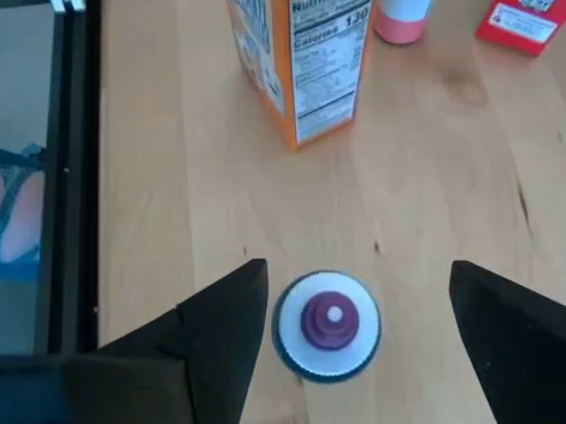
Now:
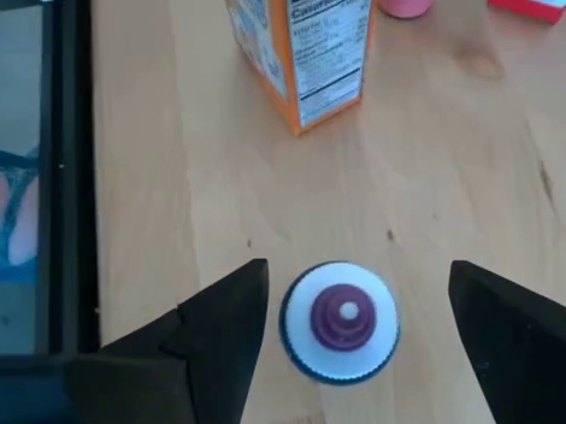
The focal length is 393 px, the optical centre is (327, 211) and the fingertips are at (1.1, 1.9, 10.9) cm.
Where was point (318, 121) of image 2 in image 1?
[313, 138]
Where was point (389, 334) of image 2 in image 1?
[371, 336]
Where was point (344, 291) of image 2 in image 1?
[331, 297]
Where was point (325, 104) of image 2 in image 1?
[321, 123]
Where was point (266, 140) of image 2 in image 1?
[264, 154]
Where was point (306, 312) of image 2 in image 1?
[297, 315]
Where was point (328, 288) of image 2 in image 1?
[317, 294]
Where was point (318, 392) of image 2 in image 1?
[303, 391]
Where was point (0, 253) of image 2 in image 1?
out of view
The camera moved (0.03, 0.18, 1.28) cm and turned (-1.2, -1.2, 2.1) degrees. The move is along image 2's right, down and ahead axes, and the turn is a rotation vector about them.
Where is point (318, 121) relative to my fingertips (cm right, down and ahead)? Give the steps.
In image 1: (313, 138)
Lens distortion: small
Corrected for the turn = (313, 138) rotated by (1.2, 1.2, -2.1) degrees = (318, 130)
Disparity in y = 130 − 121 = 9 px, too small to triangulate
Depth ≈ 21.0 cm
Right of the camera = (x − centre x) × depth ÷ focal length = (318 − 327) × 21.0 ÷ 393 = -0.5 cm
Down from the camera = (y − centre y) × depth ÷ focal length = (121 − 211) × 21.0 ÷ 393 = -4.8 cm
From the fingertips = (right, down, depth) − fingertips = (-0.5, -4.8, 21.0) − (1.1, 1.9, 10.9) = (-1.6, -6.7, 10.1) cm
If I closed now, would that point be between the fingertips? no
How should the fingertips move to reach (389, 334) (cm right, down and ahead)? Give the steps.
In image 1: (371, 336)
Lens distortion: small
Corrected for the turn = (371, 336) rotated by (1.2, 1.2, -2.1) degrees = (383, 325)
Disparity in y = 325 − 334 = -9 px, too small to triangulate
Depth ≈ 9.4 cm
Right of the camera = (x − centre x) × depth ÷ focal length = (389 − 327) × 9.4 ÷ 393 = 1.5 cm
Down from the camera = (y − centre y) × depth ÷ focal length = (334 − 211) × 9.4 ÷ 393 = 2.9 cm
From the fingertips = (right, down, depth) − fingertips = (1.5, 2.9, 9.4) − (1.1, 1.9, 10.9) = (0.4, 1.0, -1.5) cm
If I closed now, would that point be between the fingertips? yes
